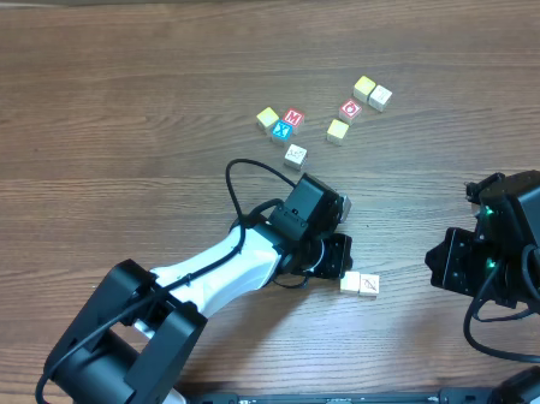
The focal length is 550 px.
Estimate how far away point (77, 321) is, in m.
0.46
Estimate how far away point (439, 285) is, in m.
0.58
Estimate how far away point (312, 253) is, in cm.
75.4
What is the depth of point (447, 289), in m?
0.57
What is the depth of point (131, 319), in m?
0.49
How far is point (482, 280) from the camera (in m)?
0.56
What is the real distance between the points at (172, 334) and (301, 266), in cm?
33.0
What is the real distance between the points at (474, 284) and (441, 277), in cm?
3.4
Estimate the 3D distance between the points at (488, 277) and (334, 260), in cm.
27.6
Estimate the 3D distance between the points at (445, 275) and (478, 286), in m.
0.04
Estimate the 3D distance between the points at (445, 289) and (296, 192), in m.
0.23
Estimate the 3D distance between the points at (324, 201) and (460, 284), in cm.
21.1
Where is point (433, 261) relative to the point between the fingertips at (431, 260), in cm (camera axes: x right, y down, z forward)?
-0.1, -0.1, -1.5
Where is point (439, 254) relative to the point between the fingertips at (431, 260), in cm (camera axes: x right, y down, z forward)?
0.3, -1.1, -2.8
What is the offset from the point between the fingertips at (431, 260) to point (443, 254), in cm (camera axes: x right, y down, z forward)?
0.7, -1.1, -2.9
